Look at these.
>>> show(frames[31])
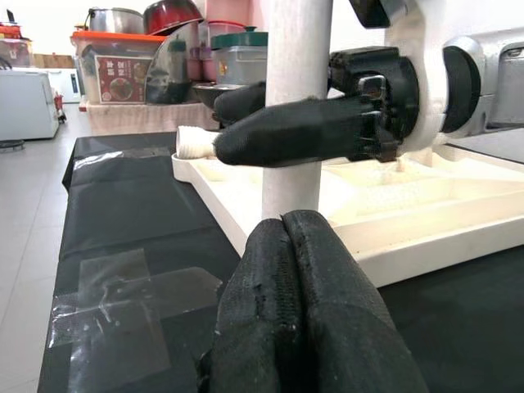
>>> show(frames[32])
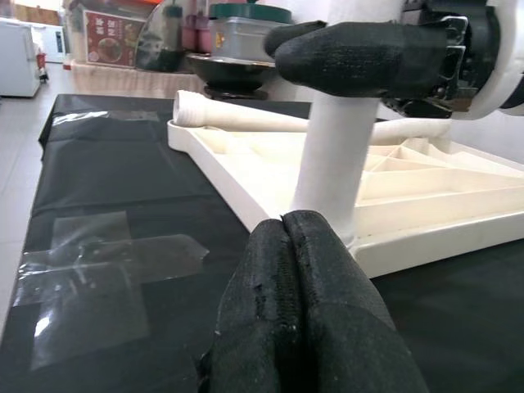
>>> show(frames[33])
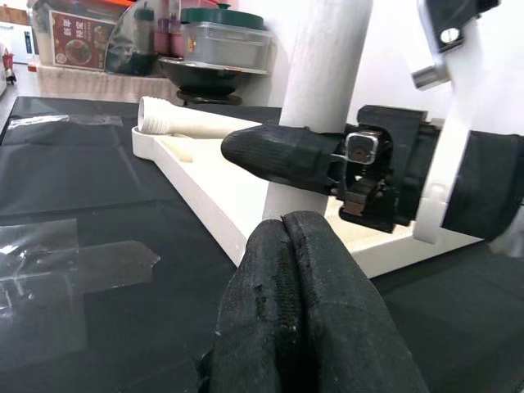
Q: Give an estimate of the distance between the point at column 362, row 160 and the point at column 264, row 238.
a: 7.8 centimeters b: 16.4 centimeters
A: a
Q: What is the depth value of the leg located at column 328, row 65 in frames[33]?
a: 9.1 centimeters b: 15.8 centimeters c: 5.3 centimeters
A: b
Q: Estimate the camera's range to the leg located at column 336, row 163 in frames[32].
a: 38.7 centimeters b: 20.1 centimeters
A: b
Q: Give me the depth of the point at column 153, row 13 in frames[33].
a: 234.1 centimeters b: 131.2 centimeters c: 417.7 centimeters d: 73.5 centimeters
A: b
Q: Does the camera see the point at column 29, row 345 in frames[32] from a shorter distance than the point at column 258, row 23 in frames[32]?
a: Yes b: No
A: a
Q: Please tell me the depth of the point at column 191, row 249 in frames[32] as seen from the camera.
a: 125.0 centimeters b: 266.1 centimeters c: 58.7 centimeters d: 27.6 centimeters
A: d
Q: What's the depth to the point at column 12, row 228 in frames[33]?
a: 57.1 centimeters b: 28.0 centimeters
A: b
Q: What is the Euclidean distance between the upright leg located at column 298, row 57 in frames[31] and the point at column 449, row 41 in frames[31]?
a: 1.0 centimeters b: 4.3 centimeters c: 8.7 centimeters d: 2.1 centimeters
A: c
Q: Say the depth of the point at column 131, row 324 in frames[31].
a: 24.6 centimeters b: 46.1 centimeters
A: a
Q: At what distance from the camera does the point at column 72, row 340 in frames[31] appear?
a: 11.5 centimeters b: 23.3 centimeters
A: b
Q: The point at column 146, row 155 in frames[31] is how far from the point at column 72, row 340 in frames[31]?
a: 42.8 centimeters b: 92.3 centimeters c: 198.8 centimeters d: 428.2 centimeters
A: a
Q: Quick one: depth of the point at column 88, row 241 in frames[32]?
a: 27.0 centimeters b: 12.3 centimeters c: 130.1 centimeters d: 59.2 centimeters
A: a
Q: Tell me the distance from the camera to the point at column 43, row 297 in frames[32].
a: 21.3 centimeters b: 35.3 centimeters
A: a
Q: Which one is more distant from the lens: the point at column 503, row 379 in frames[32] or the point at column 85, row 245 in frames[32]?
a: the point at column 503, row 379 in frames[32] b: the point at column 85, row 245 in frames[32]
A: b
